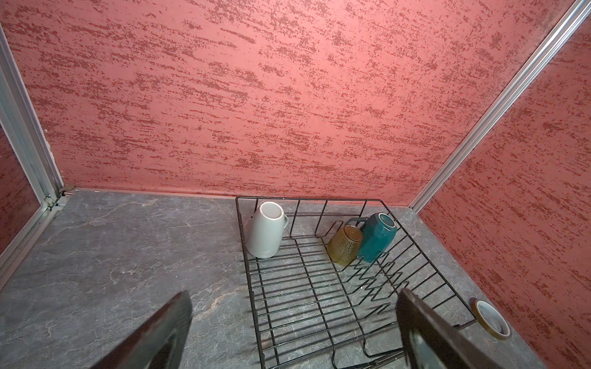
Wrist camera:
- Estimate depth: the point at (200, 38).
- 38.8 cm
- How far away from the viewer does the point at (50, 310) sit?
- 31.8 cm
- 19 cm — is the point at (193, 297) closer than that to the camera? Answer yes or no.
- no
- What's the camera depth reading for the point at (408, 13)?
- 44.8 cm
